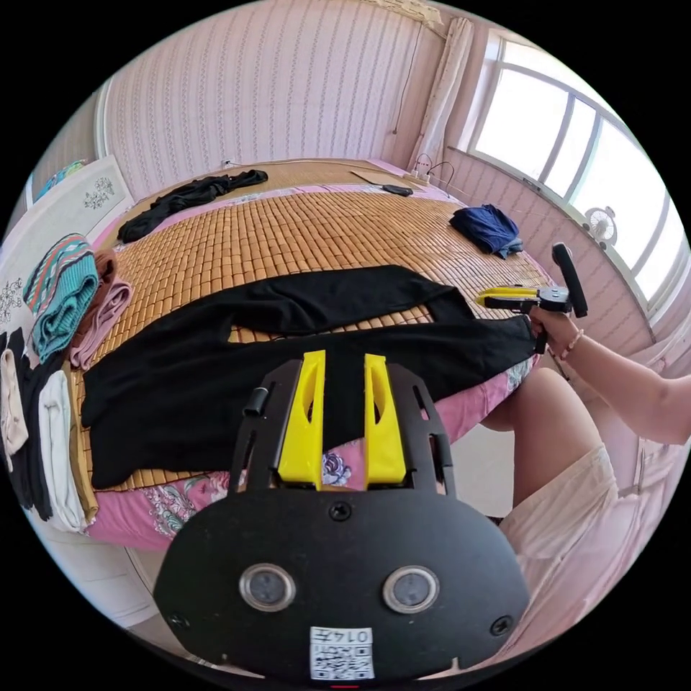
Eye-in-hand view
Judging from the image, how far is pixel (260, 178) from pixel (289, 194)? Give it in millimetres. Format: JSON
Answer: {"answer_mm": 381}
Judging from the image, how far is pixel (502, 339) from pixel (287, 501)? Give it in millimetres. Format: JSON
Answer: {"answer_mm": 576}
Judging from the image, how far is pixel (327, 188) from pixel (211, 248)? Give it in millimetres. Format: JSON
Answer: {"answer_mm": 698}
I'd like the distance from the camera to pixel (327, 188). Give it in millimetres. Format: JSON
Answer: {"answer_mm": 825}
